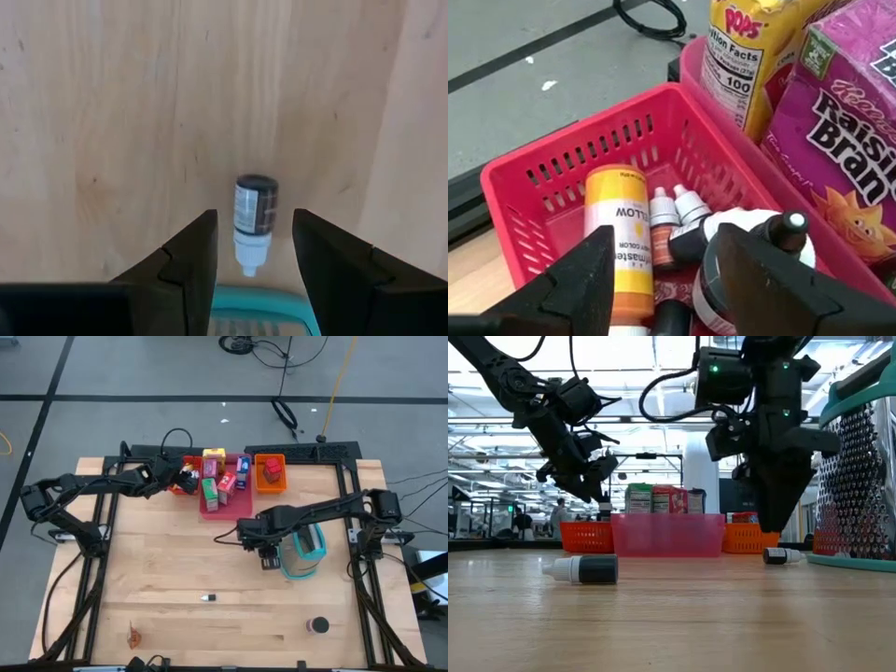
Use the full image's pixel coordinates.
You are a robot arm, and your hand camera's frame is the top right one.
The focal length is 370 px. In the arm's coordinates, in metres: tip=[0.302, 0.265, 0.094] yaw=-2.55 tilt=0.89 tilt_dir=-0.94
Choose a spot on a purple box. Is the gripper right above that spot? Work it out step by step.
Purple box: at (884, 111)
Spot straight below the gripper: (659, 295)
Offset right in the picture ≈ 0.065 m
Offset up in the picture ≈ 0.030 m
Picture right, in the arm's axes = (cos(yaw), sin(yaw)) = (cos(-2.55), sin(-2.55)) = (-0.830, -0.558)
Picture up, in the arm's axes = (-sin(yaw), cos(yaw)) = (0.558, -0.830)
Move = offset right · picture right + offset up · picture up = 0.065 · (-0.830, -0.558) + 0.030 · (0.558, -0.830) = (-0.037, -0.061) m
Goal = tip + move = (0.302, 0.265) + (-0.037, -0.061) = (0.265, 0.204) m
Length of the move = √((-0.037)² + (-0.061)²) = 0.071 m
Lined up (within 0.02 m)? 0.071 ≥ 0.02, so no
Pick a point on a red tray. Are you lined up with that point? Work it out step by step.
Red tray: at (547, 192)
Spot straight below the gripper: (659, 295)
Offset right in the picture ≈ -0.060 m
Offset up in the picture ≈ 0.055 m
Picture right, in the arm's axes = (cos(yaw), sin(yaw)) = (cos(-2.55), sin(-2.55)) = (-0.830, -0.558)
Picture up, in the arm's axes = (-sin(yaw), cos(yaw)) = (0.558, -0.830)
Move = offset right · picture right + offset up · picture up = -0.060 · (-0.830, -0.558) + 0.055 · (0.558, -0.830) = (0.080, -0.012) m
Goal = tip + move = (0.302, 0.265) + (0.080, -0.012) = (0.382, 0.253) m
Length of the move = √(0.080² + (-0.012)²) = 0.081 m
Lined up (within 0.02 m)? 0.081 ≥ 0.02, so no
